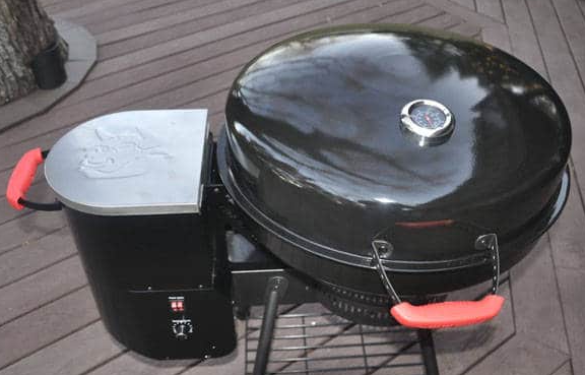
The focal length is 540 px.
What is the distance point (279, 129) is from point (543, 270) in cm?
144

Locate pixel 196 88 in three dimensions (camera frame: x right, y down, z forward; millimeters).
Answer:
(-519, -533, 2945)

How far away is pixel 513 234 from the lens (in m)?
1.19

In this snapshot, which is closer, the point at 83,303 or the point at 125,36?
the point at 83,303

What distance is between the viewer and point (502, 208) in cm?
112

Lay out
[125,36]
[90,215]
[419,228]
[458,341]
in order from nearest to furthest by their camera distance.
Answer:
[419,228] → [90,215] → [458,341] → [125,36]

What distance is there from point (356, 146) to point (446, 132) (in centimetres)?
19

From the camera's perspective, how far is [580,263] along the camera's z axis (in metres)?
2.16

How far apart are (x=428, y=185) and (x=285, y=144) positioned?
0.31m

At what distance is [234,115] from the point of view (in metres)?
1.31

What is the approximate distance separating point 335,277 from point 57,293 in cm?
122

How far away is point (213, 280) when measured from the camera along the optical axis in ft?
5.06

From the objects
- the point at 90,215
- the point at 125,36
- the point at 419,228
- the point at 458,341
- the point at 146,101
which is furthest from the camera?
the point at 125,36

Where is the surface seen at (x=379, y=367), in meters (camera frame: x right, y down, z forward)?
(0.28, 0.59, 1.79)

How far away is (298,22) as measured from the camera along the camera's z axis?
3.50 m

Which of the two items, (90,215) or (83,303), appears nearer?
(90,215)

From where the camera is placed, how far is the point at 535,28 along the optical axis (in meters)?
3.62

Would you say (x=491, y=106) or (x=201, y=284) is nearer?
(x=491, y=106)

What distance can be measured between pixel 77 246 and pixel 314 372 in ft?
2.72

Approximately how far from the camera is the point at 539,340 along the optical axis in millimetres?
1885

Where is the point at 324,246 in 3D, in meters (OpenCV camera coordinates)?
(0.07, 0.13, 1.18)

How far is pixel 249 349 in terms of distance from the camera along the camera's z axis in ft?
5.96

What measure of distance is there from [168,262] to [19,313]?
0.80 meters
